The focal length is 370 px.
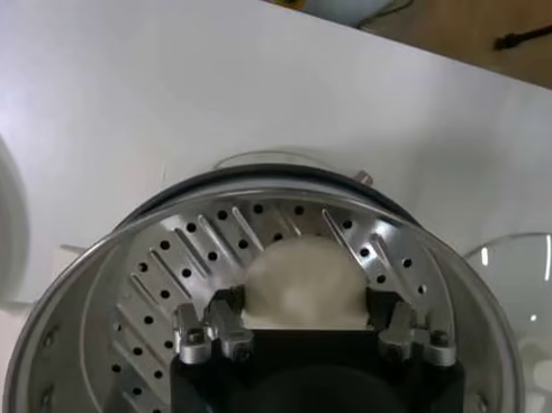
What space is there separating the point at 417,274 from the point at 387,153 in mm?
177

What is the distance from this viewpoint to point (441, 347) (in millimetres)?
152

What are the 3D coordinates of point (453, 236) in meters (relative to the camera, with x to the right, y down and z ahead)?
(0.211, 0.035, 0.435)

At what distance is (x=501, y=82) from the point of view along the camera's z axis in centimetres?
40.1

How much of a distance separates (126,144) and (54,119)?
2.81 inches

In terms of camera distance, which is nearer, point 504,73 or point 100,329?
point 100,329

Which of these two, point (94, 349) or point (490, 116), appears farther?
point (490, 116)

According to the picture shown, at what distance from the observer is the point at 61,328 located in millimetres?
243

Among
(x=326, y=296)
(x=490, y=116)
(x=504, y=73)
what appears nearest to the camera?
(x=326, y=296)

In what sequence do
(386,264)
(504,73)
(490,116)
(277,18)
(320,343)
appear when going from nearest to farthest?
(320,343) < (386,264) < (277,18) < (490,116) < (504,73)

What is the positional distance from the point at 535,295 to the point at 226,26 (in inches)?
19.05

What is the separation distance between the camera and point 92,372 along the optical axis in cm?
28.2

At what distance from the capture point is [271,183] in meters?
0.19

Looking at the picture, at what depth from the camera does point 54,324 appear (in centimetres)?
22.4

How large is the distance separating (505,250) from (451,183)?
0.11m

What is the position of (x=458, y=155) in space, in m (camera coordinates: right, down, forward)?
(0.206, -0.058, 0.414)

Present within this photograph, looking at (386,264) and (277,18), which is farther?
(277,18)

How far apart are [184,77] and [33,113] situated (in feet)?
0.50

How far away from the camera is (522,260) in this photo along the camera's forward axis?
445 millimetres

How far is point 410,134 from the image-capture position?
1.328 feet

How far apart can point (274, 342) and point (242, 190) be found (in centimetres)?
7.3

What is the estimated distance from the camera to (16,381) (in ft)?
0.65

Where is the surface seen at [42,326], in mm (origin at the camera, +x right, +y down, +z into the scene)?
(-120, 62, 194)
